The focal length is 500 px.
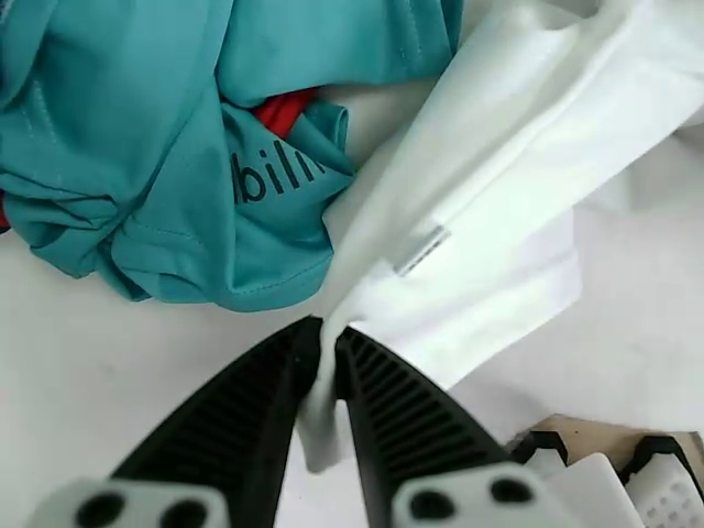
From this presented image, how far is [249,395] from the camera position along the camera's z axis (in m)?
0.102

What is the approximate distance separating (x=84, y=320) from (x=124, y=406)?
51 mm

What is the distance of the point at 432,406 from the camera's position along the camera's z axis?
0.098m

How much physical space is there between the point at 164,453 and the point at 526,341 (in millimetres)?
183

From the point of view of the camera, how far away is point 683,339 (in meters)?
0.223

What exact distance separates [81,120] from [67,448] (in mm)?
202

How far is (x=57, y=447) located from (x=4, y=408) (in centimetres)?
3.5

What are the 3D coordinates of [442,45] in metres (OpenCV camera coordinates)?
(0.033, -0.078, 0.178)

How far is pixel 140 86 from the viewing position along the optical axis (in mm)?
156

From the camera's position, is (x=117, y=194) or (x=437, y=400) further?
(x=117, y=194)

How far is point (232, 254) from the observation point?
0.604ft

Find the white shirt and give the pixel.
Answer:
(483,186)

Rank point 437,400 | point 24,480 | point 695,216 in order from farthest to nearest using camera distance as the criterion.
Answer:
point 24,480, point 695,216, point 437,400

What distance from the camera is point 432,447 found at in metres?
0.088

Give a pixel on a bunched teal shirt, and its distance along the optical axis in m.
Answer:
(164, 143), 0.169 m

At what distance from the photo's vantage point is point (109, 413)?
266 mm

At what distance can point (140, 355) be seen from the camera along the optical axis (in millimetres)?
252

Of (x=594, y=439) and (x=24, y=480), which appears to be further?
(x=24, y=480)

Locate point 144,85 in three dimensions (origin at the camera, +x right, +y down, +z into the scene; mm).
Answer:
(-65, -56, 156)
